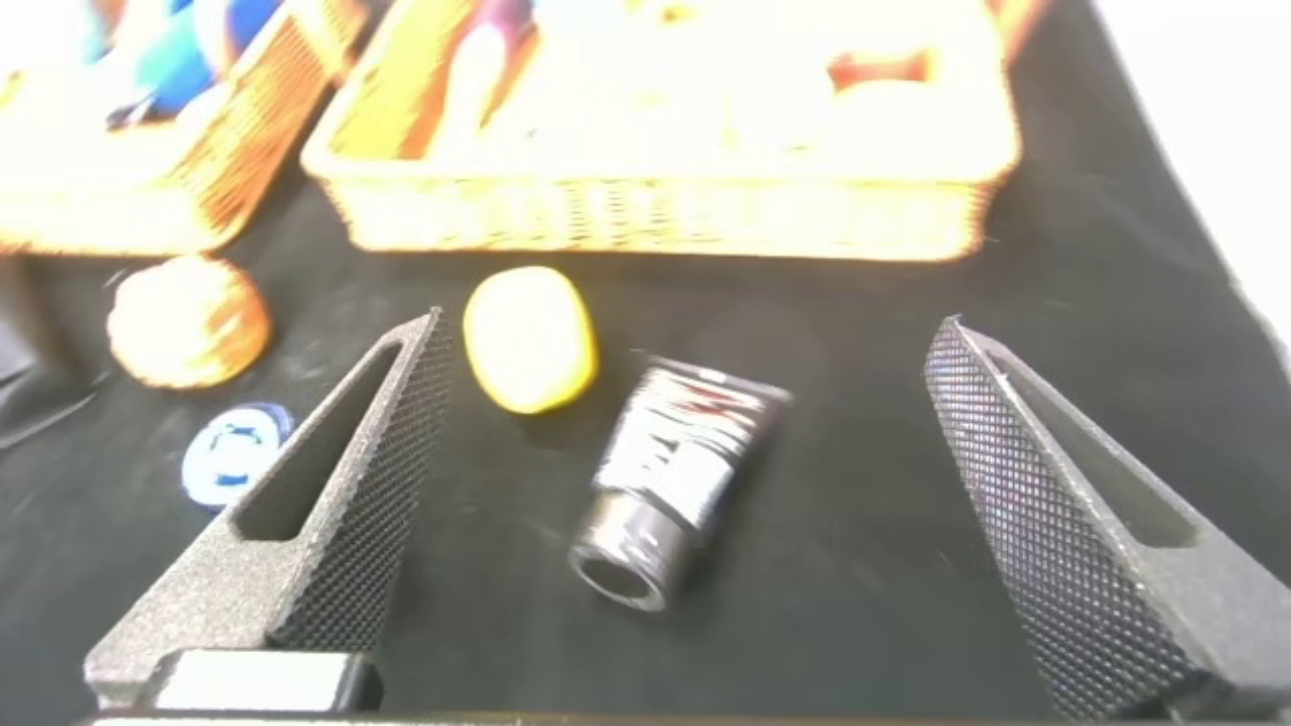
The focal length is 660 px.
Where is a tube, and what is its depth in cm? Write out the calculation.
Pixel: (696, 416)
Endpoints: (610, 448), (715, 504)
Size in pixels = sqrt((715 - 610)^2 + (504 - 448)^2) = 119 px
True size: about 5.5 cm
Depth = focal length * true size / size in pixels = 660 * 5.5 / 119 = 30.5 cm
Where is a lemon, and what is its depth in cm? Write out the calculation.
Pixel: (527, 325)
Endpoints: (506, 272), (552, 408)
Size in pixels = sqrt((552 - 506)^2 + (408 - 272)^2) = 144 px
True size: about 7.7 cm
Depth = focal length * true size / size in pixels = 660 * 7.7 / 144 = 35.3 cm
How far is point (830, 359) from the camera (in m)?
0.354
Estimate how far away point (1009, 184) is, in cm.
40.8
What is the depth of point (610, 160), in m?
0.359
